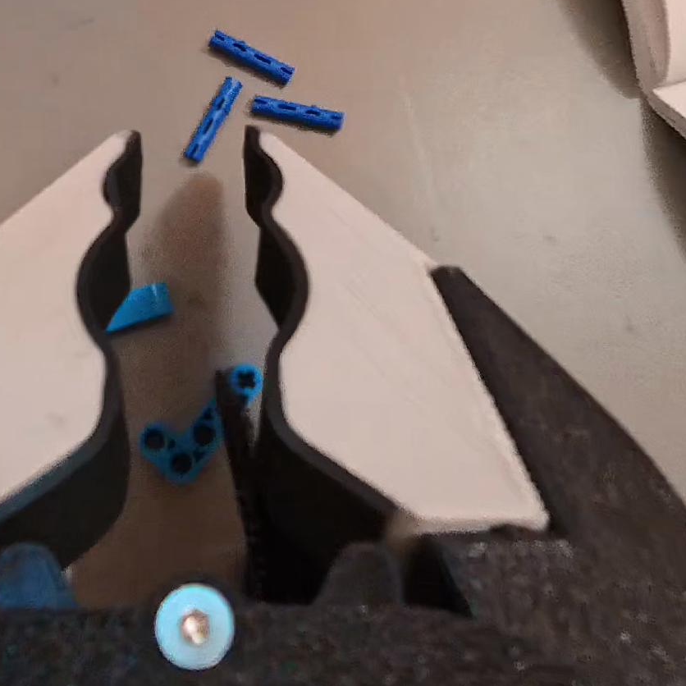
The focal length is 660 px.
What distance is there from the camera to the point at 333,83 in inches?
6.73

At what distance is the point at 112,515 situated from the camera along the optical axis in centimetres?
7.9

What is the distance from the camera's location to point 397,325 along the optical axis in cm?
8.9

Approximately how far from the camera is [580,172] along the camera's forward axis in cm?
18.5

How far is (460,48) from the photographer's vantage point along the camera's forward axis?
178mm

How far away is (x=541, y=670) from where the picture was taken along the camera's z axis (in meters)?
0.060
